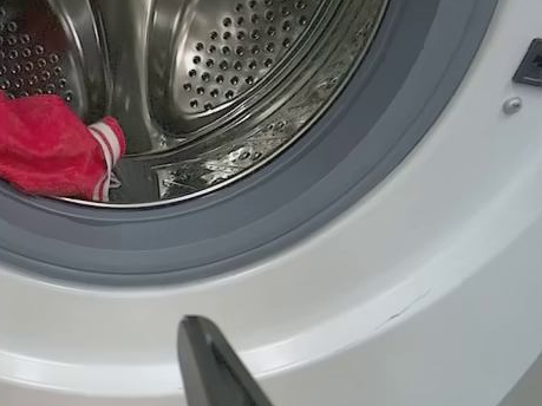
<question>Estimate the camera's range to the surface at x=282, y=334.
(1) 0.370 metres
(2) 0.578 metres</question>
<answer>1</answer>
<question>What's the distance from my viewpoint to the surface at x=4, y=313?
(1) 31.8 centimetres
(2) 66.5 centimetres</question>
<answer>1</answer>
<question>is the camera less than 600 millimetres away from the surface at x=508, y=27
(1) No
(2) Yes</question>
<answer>2</answer>
